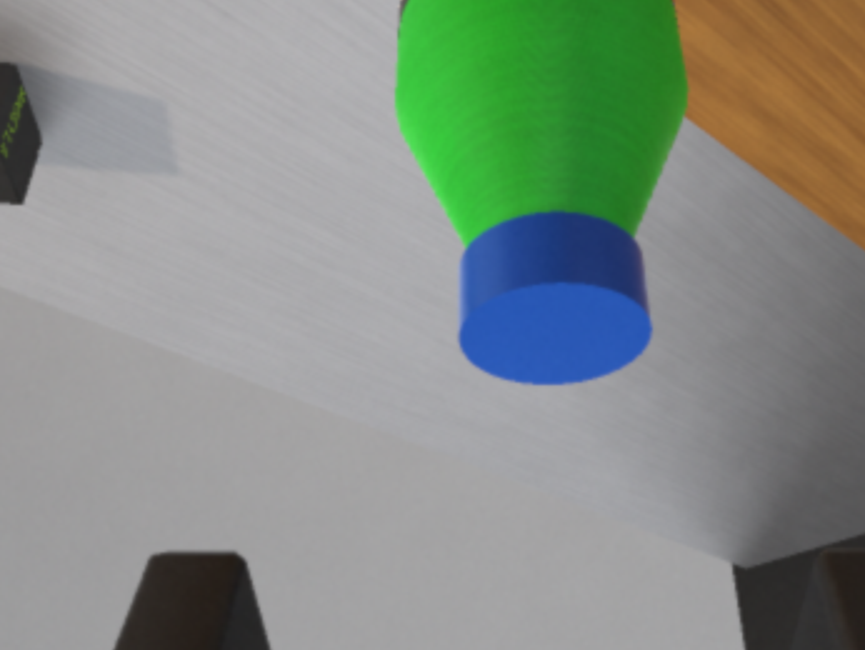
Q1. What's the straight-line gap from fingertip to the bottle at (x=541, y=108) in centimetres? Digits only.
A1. 7.9

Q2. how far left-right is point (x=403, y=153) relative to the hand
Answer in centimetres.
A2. left 4.4

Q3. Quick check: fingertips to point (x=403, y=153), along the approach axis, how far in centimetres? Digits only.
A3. 24.9

